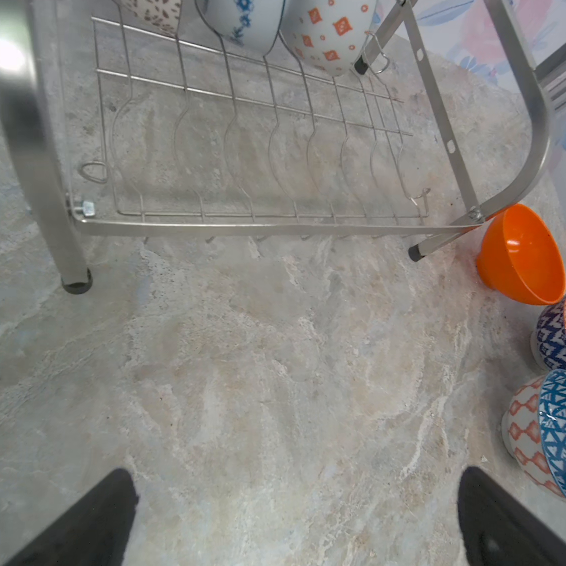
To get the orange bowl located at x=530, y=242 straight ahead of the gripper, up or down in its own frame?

Down

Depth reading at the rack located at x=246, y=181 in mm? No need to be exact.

Approximately 286mm

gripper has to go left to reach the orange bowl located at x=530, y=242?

No

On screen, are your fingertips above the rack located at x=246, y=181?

No

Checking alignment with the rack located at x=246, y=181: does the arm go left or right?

Left

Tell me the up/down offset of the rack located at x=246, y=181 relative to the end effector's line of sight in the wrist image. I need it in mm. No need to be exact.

36mm up

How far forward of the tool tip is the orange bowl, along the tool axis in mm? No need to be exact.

Approximately 330mm

